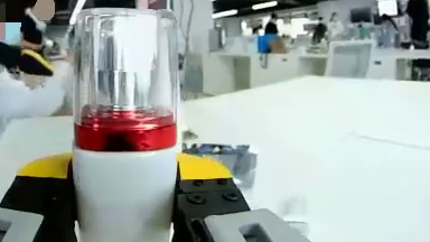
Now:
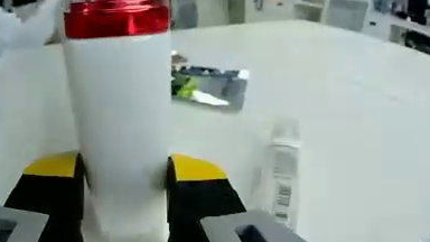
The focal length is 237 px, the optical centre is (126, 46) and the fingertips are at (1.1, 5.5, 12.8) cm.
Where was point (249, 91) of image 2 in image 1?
[259, 166]
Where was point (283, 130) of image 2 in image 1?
[293, 208]
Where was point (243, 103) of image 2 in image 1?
[254, 180]
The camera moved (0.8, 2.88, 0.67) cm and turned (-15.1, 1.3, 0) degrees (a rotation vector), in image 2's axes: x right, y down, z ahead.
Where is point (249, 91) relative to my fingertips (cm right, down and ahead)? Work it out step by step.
In image 1: (259, 166)
Lens distortion: too large to triangulate
Depth by eye ≈ 28.2 cm
Right of the camera ≈ 16.3 cm
Down from the camera ≈ 6.0 cm
Offset = (right, down, depth) − fingertips = (16.3, 6.0, 28.2) − (1.1, 5.5, 12.8) = (15.2, 0.5, 15.4) cm
Is that point where the fingertips would close? no
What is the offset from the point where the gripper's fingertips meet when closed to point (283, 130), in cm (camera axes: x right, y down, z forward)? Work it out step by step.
In image 1: (293, 208)
Lens distortion: too large to triangulate
Depth by eye ≈ 15.1 cm
Right of the camera ≈ 12.6 cm
Down from the camera ≈ 6.7 cm
Offset = (right, down, depth) − fingertips = (12.6, 6.7, 15.1) − (1.1, 5.5, 12.8) = (11.5, 1.2, 2.3) cm
Is that point where the fingertips would close? no
